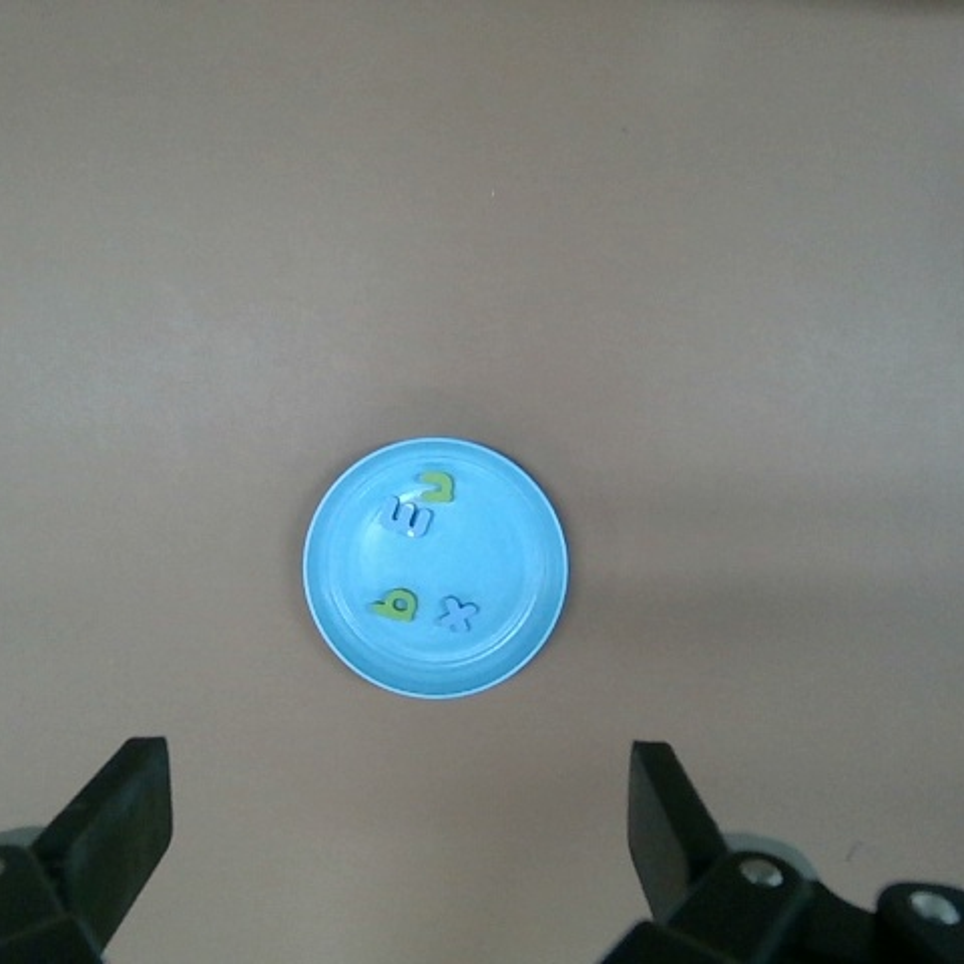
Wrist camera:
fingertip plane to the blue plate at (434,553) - 44.5 cm
